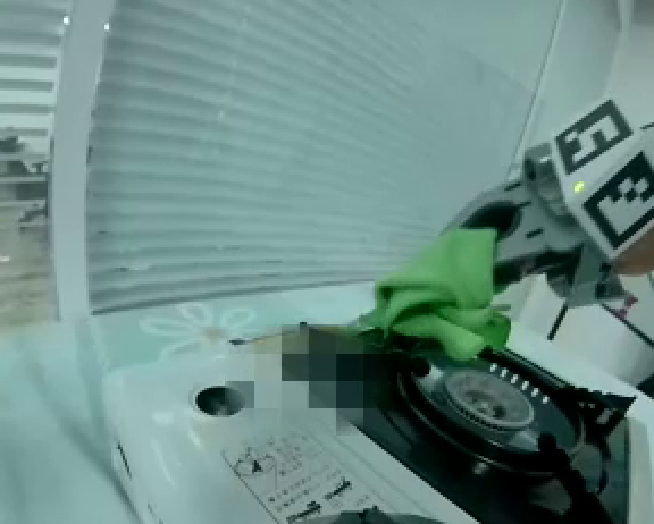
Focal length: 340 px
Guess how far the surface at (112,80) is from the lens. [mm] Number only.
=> 319
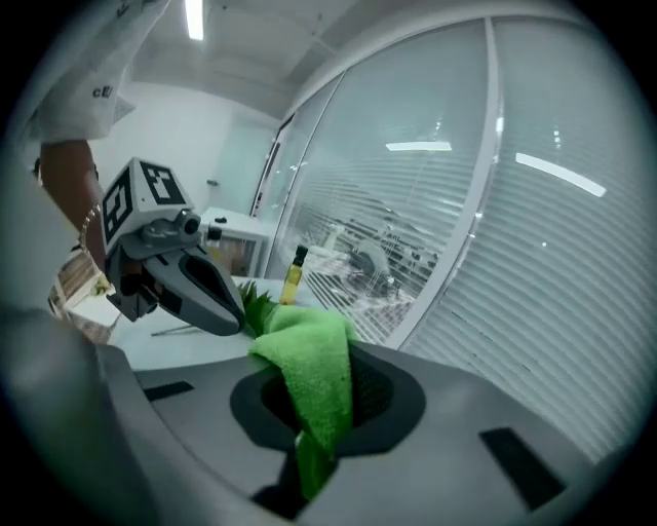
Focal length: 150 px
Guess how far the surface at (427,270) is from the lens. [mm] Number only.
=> 331
